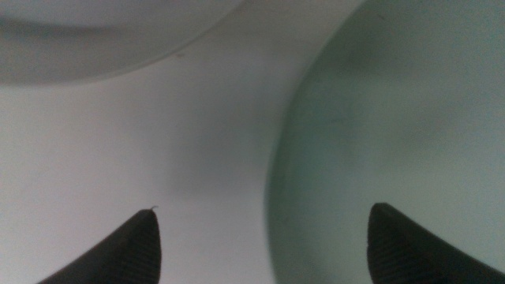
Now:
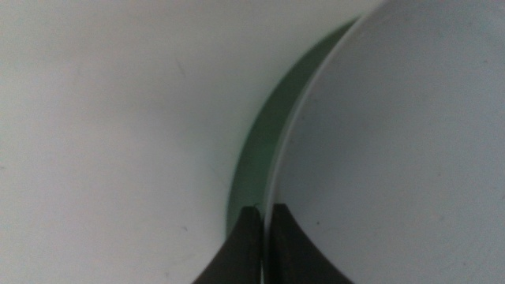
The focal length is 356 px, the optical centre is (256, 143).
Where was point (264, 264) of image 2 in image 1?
on the gripper
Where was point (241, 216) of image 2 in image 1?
on the gripper
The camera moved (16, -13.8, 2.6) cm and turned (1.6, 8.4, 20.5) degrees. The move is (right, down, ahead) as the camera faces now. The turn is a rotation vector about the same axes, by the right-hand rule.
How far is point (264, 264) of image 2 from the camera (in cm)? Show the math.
In image 1: it moves with the camera, so can't triangulate
Depth by eye ≈ 11.1 cm
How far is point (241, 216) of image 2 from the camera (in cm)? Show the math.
In image 1: it moves with the camera, so can't triangulate
Depth by eye ≈ 10.7 cm
